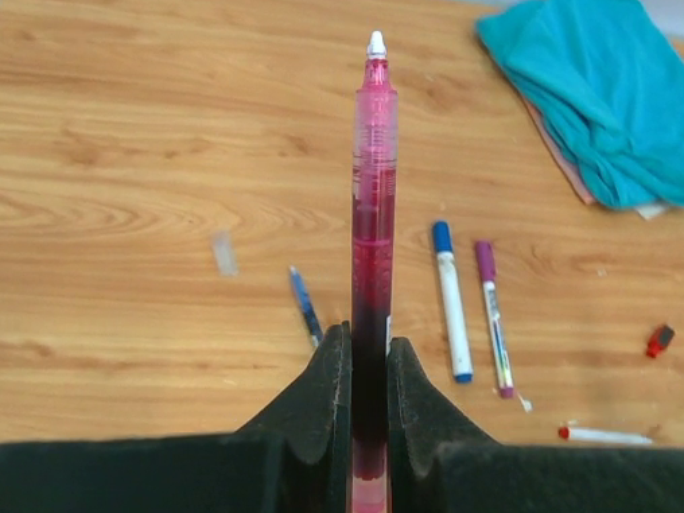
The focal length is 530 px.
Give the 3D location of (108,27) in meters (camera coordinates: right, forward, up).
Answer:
(-0.226, 0.527, 0.221)

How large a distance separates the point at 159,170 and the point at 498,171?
319 millimetres

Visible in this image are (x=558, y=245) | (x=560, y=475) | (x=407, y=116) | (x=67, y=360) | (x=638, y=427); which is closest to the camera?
(x=560, y=475)

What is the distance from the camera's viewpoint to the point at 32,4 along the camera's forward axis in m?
0.524

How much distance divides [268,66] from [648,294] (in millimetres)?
433

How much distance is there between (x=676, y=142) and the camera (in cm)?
54.4

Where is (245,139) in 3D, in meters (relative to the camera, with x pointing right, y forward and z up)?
(-0.088, 0.492, 0.107)

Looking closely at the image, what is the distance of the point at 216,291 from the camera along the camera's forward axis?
1.385ft

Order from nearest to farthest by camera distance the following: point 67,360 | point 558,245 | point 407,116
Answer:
point 67,360
point 558,245
point 407,116

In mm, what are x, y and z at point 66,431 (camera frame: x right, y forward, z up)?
(-187, 362, -119)

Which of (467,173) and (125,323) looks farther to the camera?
(467,173)

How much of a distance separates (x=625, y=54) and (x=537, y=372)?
39.5 centimetres

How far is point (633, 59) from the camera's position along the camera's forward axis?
1.914 ft

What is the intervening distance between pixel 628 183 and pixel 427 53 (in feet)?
0.834

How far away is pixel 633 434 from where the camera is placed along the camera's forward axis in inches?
16.46

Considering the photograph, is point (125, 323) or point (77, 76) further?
point (77, 76)

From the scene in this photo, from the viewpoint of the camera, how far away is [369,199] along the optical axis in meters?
0.114

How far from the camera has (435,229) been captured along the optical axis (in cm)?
46.6

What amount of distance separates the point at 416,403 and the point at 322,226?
378 mm

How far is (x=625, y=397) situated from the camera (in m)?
0.432

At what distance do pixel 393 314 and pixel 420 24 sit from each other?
1.167ft

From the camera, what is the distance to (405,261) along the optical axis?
46.0 cm

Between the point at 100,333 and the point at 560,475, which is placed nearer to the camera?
the point at 560,475
